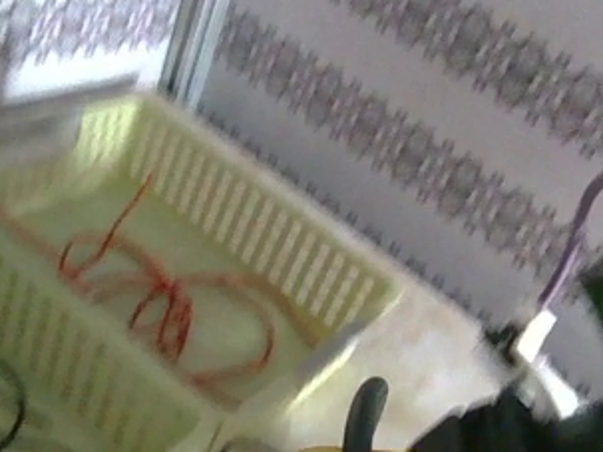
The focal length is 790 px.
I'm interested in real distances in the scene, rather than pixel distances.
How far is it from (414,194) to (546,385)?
15.06 inches

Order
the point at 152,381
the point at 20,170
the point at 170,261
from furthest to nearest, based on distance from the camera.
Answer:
the point at 170,261
the point at 20,170
the point at 152,381

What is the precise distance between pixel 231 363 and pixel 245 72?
42.0 cm

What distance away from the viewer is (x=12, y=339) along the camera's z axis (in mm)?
508

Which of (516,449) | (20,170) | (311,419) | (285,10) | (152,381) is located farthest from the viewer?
(285,10)

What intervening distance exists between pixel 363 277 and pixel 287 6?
1.195 ft

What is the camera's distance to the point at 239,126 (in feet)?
3.030

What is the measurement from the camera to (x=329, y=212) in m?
0.881

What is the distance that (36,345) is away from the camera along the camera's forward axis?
1.628ft

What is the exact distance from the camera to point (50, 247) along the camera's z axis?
0.614m

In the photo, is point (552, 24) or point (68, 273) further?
point (552, 24)

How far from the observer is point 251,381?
57.5 cm

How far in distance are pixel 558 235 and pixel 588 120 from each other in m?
0.114

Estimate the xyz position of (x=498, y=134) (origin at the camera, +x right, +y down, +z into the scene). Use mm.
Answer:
(188, -87, 736)

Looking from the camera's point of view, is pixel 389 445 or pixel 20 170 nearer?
pixel 389 445

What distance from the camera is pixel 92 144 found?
661 millimetres

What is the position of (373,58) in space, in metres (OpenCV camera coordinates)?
(0.074, -0.170, 0.793)

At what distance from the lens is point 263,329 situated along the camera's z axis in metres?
0.621

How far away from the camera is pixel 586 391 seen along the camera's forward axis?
755mm

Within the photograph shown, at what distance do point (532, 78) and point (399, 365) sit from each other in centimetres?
28.7

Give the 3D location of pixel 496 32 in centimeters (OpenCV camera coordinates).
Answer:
(18.0, -17.8, 71.0)

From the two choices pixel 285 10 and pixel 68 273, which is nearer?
pixel 68 273

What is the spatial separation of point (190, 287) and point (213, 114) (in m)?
0.359
